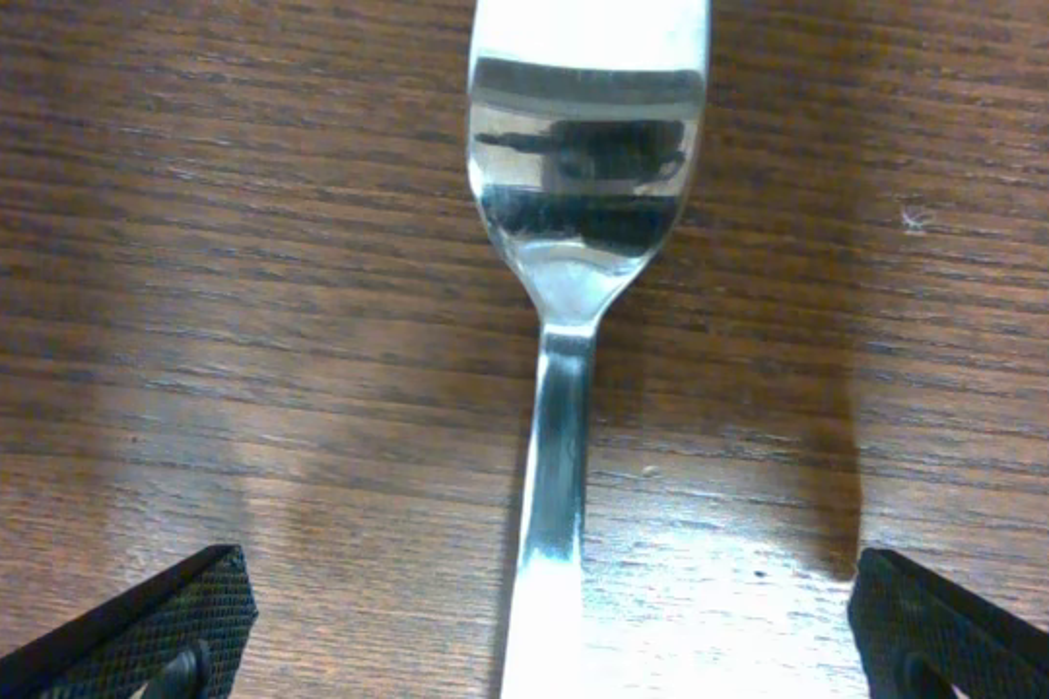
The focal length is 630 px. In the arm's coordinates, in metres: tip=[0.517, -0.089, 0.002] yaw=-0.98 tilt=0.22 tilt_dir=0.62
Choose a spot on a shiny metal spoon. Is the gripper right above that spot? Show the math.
Shiny metal spoon: at (585, 70)
Going straight down, the gripper lands at: (543, 562)
Error right in the picture ≈ 0.005 m
Error up in the picture ≈ 0.070 m
Picture right, in the arm's axes = (cos(yaw), sin(yaw)) = (cos(-0.98), sin(-0.98)) = (0.557, -0.830)
Picture up, in the arm's axes = (-sin(yaw), cos(yaw)) = (0.830, 0.557)
Move = error right × picture right + error up × picture up = 0.005 × (0.557, -0.830) + 0.070 × (0.830, 0.557) = (0.061, 0.035) m
Target = tip + move = (0.517, -0.089) + (0.061, 0.035) = (0.578, -0.054) m
Length of the move = √(0.061² + 0.035²) = 0.070 m
Lined up (within 0.02 m)? 0.070 ≥ 0.02, so no
